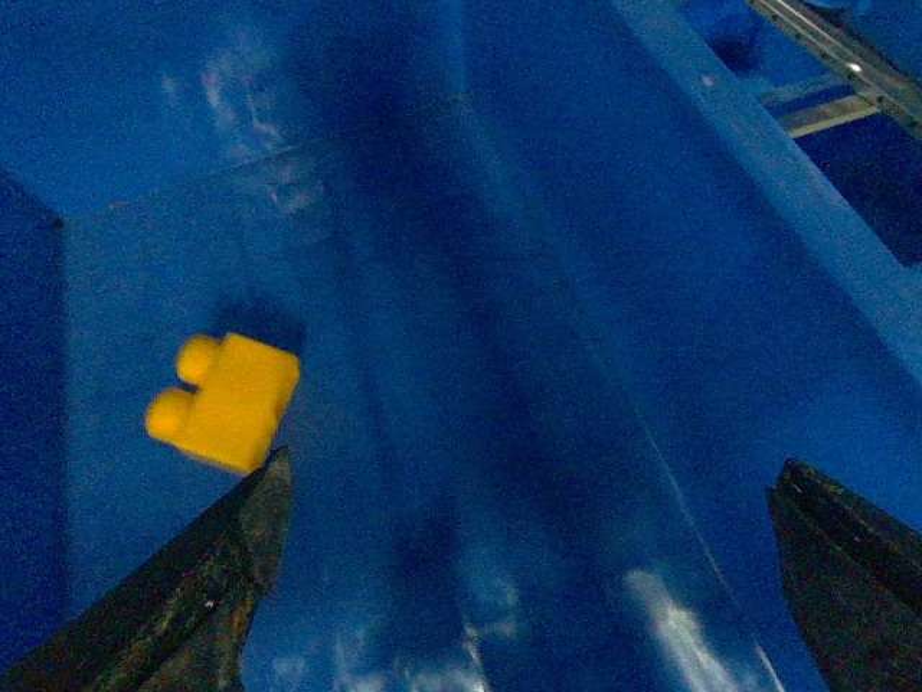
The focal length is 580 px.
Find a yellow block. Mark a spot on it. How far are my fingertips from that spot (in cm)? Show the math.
Where the fingertips would meet: pixel (528, 490), depth: about 10.0 cm
Yellow block: pixel (225, 421), depth: about 26.4 cm
Forward = object depth - fingertip depth = 26.4 - 10.0 = 16.4 cm
Right of the fingertips: about -12.4 cm
Down from the fingertips: about 0.6 cm
Distance = sqrt(forward^2 + right^2 + down^2) = sqrt(16.4^2 + (-12.4)^2 + 0.6^2) = 20.6 cm
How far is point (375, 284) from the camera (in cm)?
36.8
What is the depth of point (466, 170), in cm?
40.5
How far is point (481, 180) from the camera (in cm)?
40.4
